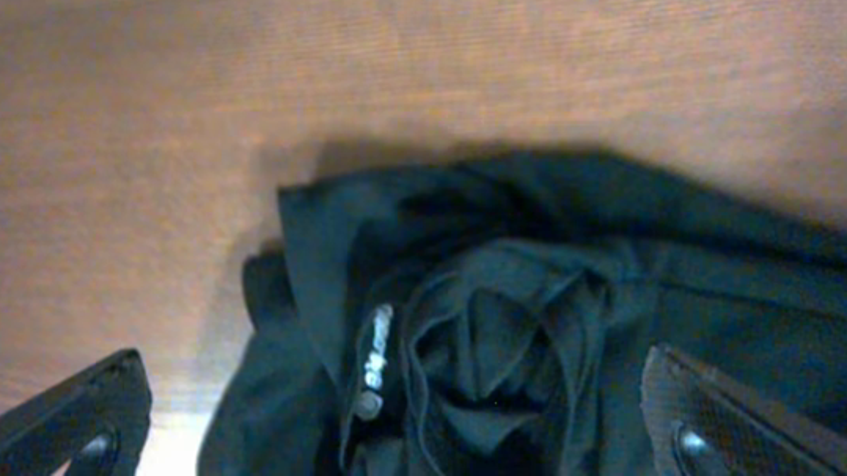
which way to nudge the arm for the black cloth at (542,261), left or right right
